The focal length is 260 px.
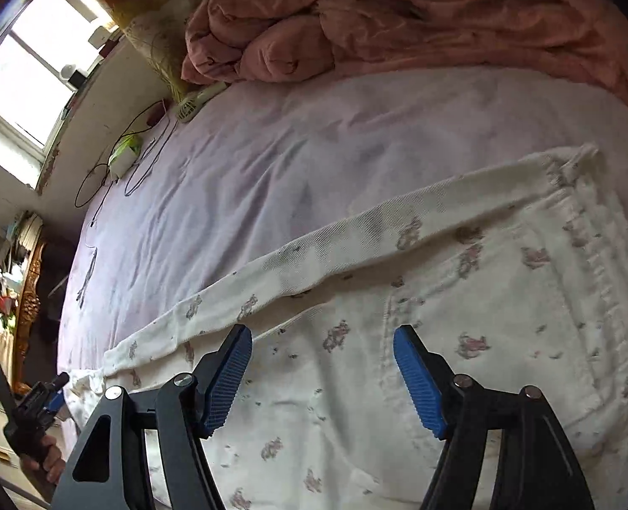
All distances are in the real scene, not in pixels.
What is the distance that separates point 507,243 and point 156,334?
1.133 ft

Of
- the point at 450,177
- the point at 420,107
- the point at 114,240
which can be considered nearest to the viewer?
the point at 450,177

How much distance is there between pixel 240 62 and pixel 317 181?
0.979ft

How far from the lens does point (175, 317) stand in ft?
0.796

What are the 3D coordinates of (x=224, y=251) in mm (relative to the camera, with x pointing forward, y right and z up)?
(253, -90, 4)

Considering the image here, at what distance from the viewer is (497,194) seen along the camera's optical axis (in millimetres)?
151

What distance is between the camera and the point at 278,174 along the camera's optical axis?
0.857 feet

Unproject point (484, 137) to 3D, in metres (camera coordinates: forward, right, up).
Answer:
(0.172, 0.145, 0.103)

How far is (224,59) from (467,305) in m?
0.477

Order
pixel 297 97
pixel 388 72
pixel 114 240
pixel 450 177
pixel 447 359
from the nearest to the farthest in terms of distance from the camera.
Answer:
pixel 447 359 < pixel 450 177 < pixel 388 72 < pixel 297 97 < pixel 114 240

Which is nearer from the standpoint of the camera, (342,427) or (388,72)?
(342,427)

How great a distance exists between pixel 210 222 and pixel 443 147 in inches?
9.99

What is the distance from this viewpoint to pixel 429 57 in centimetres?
23.0

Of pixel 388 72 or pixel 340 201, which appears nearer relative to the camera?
pixel 340 201

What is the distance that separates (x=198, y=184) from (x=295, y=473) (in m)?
0.360

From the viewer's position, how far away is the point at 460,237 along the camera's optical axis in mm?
158

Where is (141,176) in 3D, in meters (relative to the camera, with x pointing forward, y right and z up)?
(0.506, -0.414, 0.189)

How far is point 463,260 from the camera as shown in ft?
0.500

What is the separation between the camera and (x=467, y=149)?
0.579 feet

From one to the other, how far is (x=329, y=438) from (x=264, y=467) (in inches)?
2.64

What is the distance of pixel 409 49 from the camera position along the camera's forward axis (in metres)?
0.245

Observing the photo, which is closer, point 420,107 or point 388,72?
point 420,107

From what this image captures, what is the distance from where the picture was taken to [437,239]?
16.3cm
